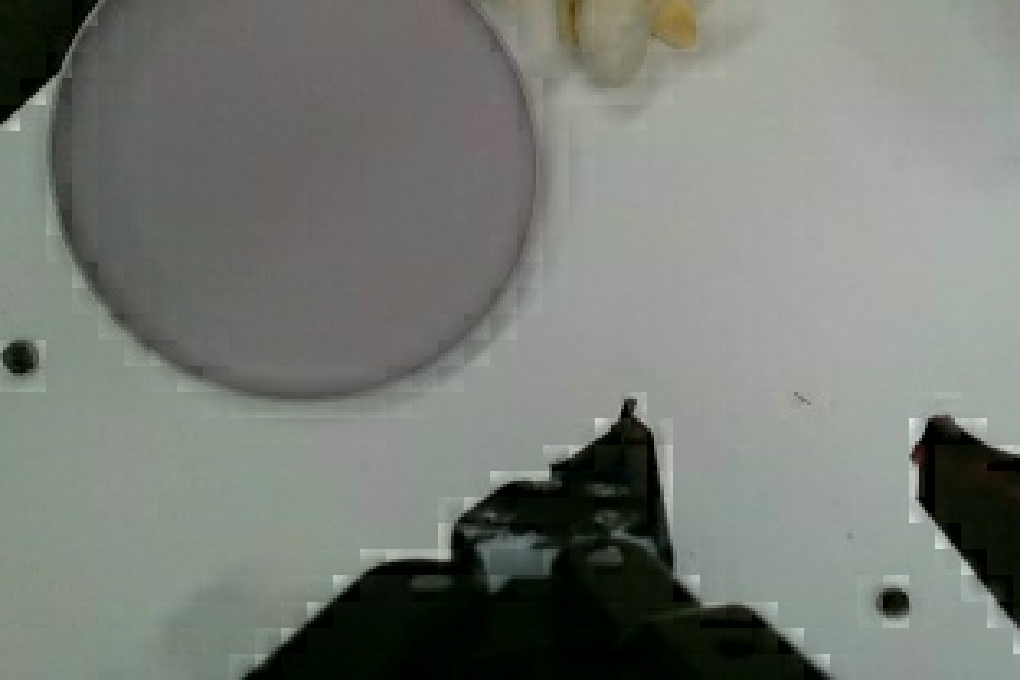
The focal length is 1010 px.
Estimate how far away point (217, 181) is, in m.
0.516
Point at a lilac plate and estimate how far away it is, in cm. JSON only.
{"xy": [295, 152], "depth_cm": 51.9}
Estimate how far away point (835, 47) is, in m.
0.547
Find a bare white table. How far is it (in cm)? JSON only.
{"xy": [802, 220], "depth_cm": 54.2}
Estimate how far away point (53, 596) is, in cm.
54.0
